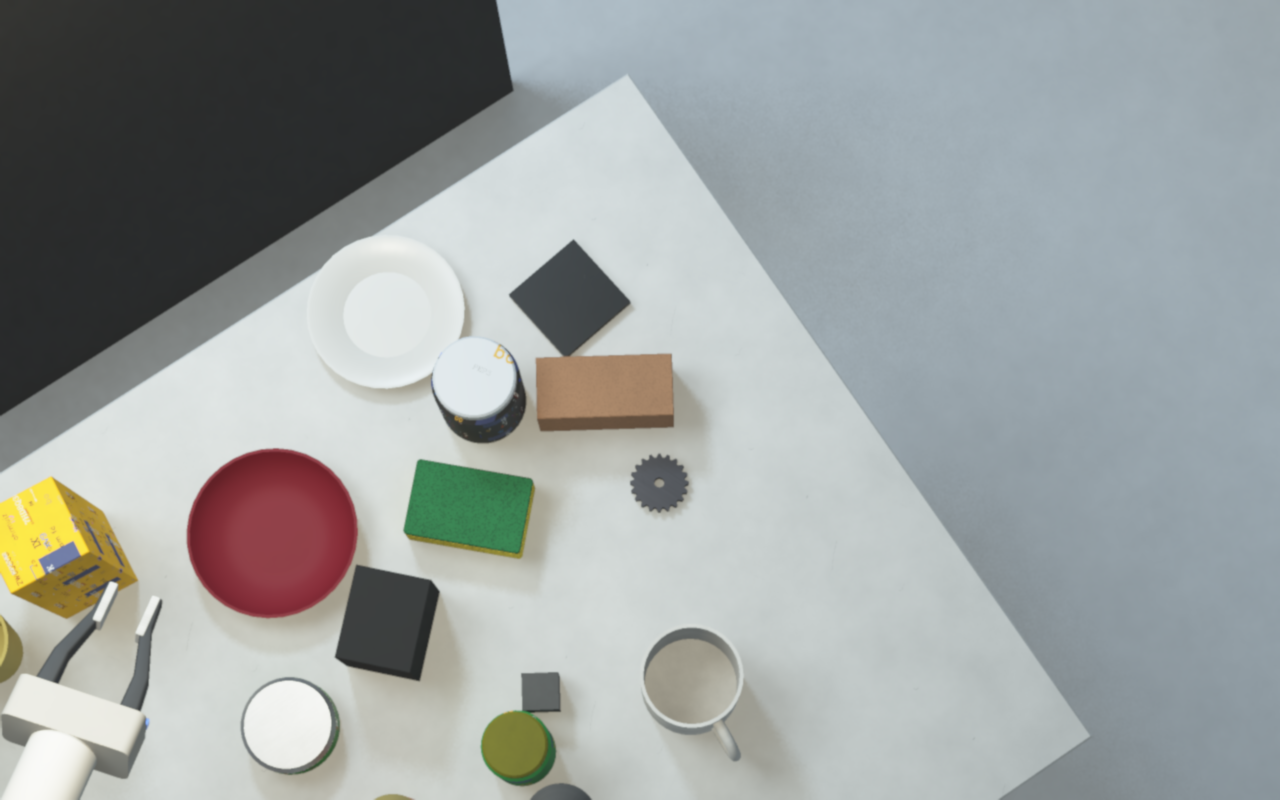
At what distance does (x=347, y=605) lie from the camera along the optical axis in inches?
81.78

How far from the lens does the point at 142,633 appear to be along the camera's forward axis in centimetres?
187.3

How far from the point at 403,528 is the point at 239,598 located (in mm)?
162

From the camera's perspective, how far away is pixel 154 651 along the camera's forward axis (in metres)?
2.155

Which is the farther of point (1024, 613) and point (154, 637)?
point (1024, 613)

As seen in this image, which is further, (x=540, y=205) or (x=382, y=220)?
(x=382, y=220)

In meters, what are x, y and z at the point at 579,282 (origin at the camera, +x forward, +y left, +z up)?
(2.211, 0.056, 0.109)

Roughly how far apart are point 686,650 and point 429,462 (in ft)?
0.943

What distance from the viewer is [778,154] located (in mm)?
3089

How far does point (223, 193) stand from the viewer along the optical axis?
110.82 inches

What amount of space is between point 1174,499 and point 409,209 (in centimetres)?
104.3

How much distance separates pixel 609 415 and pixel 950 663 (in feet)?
1.248

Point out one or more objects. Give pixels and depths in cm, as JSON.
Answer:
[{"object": "jar", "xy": [479, 389], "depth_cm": 208.4}, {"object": "plate", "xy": [384, 311], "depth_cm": 221.3}]

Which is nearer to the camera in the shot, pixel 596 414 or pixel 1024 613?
pixel 596 414

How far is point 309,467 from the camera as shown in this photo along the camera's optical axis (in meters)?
2.165

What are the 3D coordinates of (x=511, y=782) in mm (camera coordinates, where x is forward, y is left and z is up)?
(2056, 111, -331)

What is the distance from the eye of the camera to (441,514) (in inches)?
84.14

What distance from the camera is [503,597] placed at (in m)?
2.161
